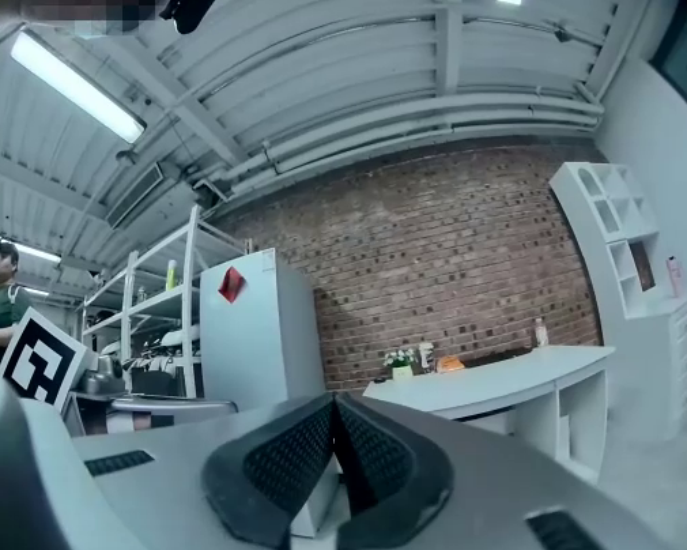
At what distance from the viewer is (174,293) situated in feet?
3.327

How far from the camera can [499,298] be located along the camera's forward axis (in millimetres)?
1174

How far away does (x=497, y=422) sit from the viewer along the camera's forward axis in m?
0.843

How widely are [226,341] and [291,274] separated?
19.29 inches

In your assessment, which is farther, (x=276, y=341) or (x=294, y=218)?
(x=294, y=218)

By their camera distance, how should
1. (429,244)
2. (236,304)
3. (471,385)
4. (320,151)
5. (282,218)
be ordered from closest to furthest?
(471,385)
(236,304)
(429,244)
(320,151)
(282,218)

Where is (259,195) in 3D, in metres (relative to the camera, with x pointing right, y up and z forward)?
(-0.847, 0.820, 1.956)

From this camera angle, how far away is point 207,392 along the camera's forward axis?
2.768 feet

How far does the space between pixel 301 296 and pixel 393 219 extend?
0.877 m

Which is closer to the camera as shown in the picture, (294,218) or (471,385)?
(471,385)

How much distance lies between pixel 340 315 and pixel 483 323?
0.953 meters

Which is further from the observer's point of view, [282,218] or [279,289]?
[282,218]

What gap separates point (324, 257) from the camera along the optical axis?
5.138 feet

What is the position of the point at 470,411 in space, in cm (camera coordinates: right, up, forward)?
(48.4, -50.4, 61.4)

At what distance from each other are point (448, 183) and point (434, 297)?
3.015ft

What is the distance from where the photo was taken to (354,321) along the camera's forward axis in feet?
4.519

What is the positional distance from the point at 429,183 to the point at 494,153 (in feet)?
2.366

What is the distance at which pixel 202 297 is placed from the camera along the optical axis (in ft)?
3.267

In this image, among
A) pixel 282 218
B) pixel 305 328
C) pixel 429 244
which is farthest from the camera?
pixel 282 218

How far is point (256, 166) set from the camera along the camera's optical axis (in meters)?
1.667

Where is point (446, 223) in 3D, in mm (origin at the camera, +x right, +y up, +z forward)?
(742, 375, 1398)

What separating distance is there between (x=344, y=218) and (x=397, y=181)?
1.734 ft

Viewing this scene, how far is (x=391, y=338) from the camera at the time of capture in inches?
50.67
